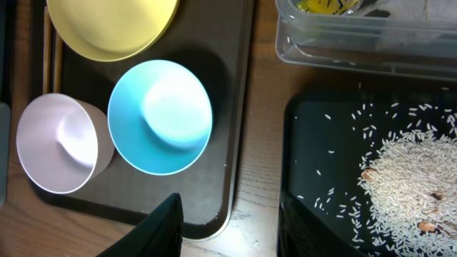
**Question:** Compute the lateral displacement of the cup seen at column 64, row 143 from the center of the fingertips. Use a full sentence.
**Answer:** The left/right displacement of the cup seen at column 64, row 143 relative to the tool tip is 0.229 m to the left.

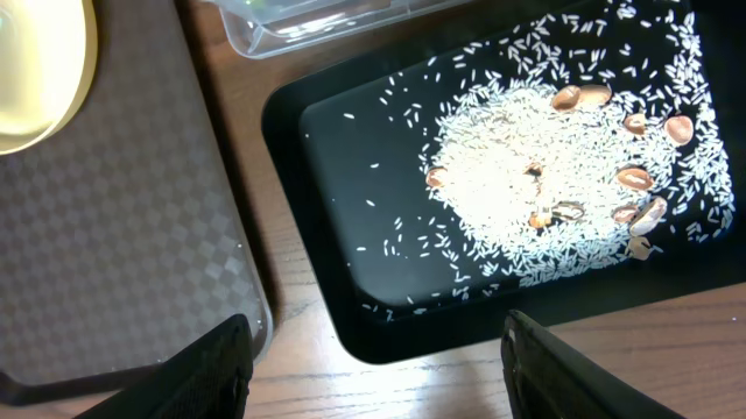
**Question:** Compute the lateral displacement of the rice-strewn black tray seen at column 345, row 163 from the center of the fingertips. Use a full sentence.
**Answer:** The left/right displacement of the rice-strewn black tray seen at column 345, row 163 relative to the tool tip is 0.018 m to the left.

